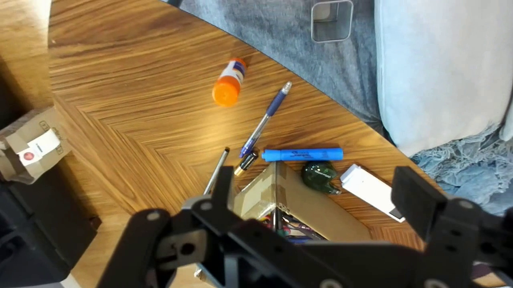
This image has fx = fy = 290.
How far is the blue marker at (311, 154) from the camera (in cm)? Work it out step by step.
True size ≈ 12.0 cm
Edges: (261, 155), (343, 154)
Size in pixels = √((343 - 261)² + (155 - 154)²) = 82 px
Depth = focal length · true size / size in pixels = 290 · 12.0 / 82 = 42.4 cm
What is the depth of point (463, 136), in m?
0.682
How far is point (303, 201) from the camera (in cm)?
41.5
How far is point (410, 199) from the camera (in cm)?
14.1
